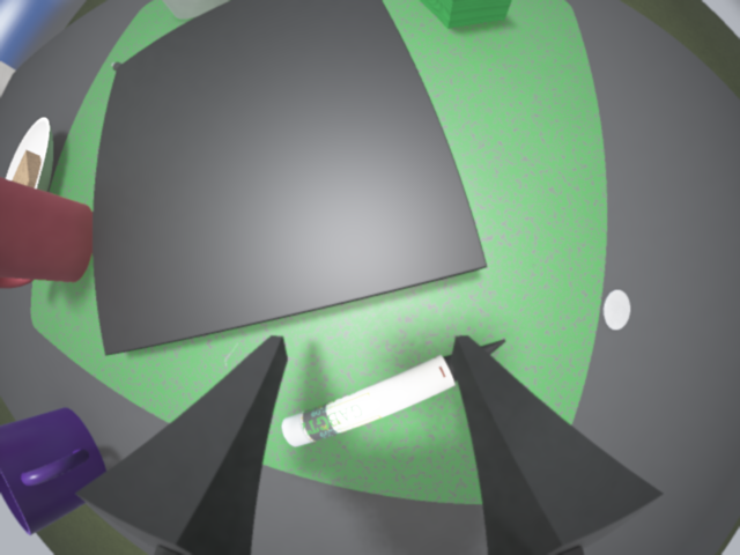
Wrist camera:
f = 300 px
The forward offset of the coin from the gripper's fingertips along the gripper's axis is 21 mm.
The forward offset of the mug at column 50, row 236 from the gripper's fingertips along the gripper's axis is 29 mm.
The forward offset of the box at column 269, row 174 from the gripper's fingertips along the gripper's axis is 48 mm.
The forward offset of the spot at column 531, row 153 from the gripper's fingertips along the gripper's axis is 67 mm.
